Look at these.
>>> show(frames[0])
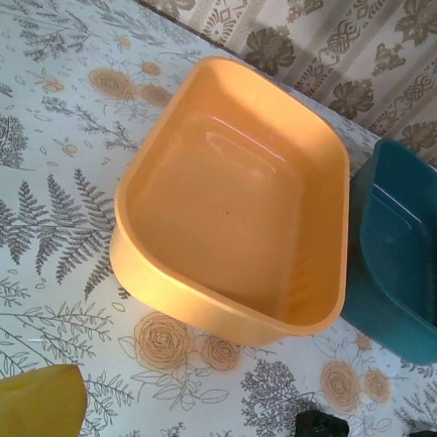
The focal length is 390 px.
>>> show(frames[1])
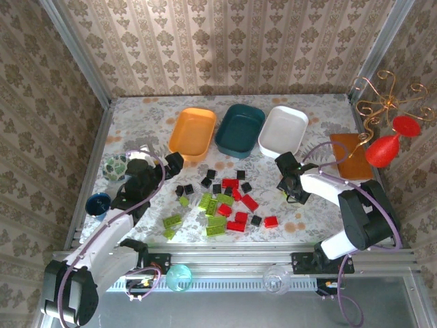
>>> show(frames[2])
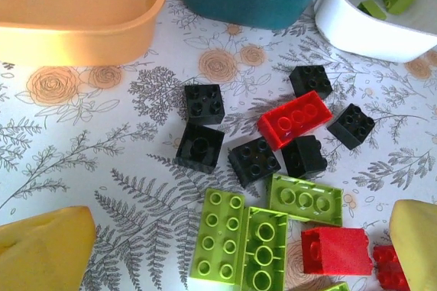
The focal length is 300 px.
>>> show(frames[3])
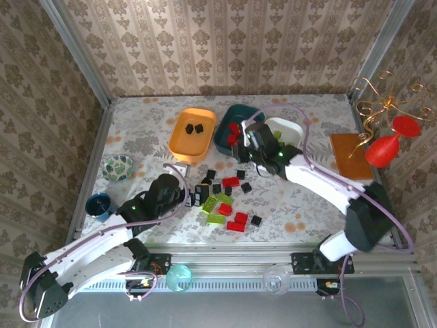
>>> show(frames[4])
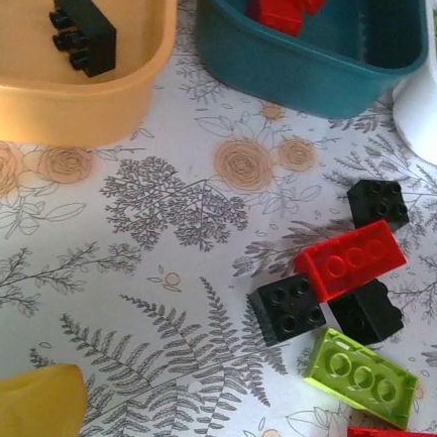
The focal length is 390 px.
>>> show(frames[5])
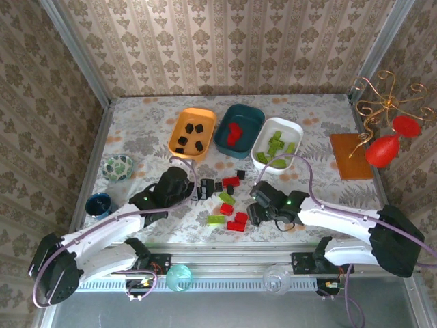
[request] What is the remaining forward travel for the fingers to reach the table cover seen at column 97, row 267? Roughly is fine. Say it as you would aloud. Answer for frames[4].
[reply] One hundred ten millimetres
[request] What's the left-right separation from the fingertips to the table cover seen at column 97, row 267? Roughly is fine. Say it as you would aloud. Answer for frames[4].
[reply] Left by ninety-four millimetres
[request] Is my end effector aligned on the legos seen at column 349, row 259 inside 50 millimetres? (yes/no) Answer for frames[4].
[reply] No
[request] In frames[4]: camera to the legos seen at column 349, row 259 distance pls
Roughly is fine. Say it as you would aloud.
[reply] Two hundred thirty-six millimetres
